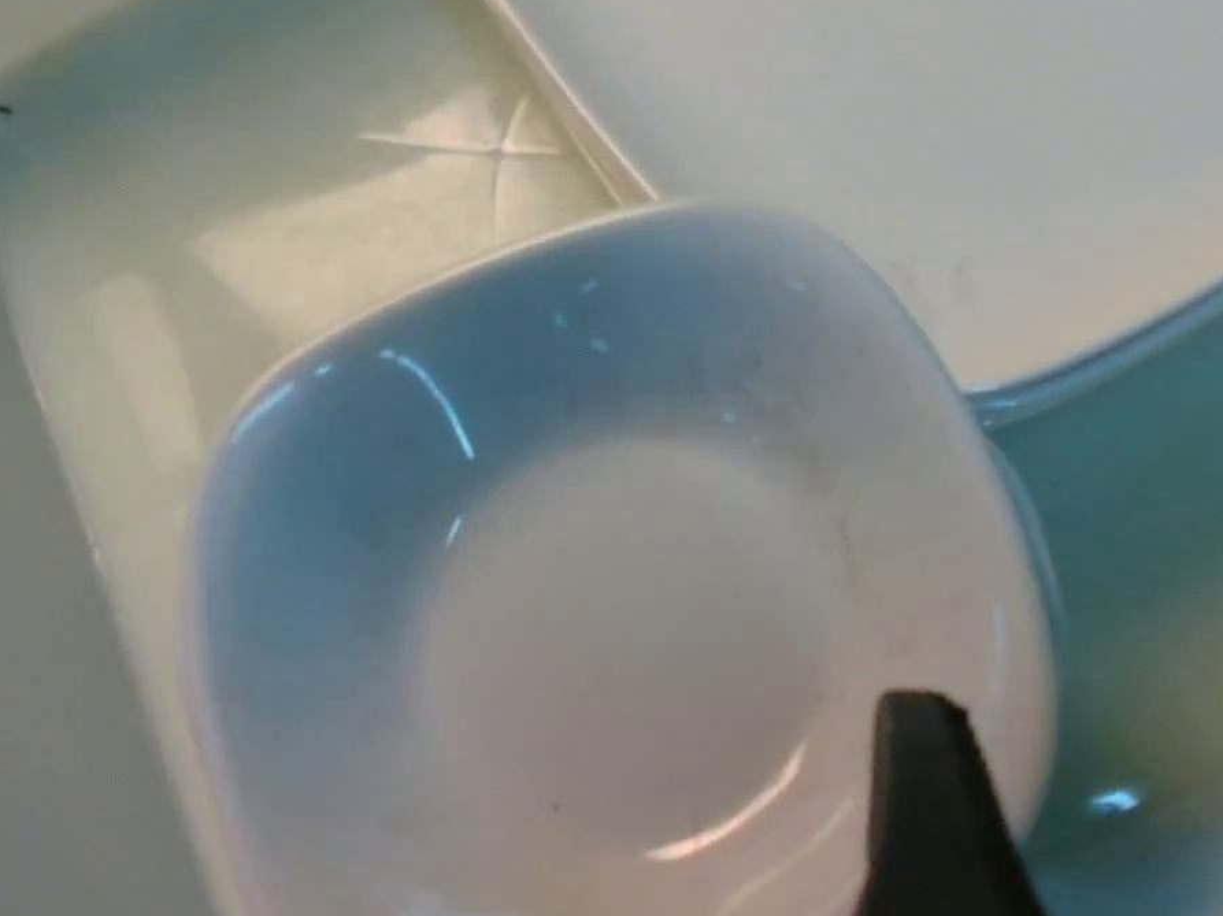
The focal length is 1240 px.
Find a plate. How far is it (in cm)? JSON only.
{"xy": [606, 525], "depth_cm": 21.9}
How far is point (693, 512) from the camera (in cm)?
21.5
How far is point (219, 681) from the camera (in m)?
0.198
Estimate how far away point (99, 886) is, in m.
0.278
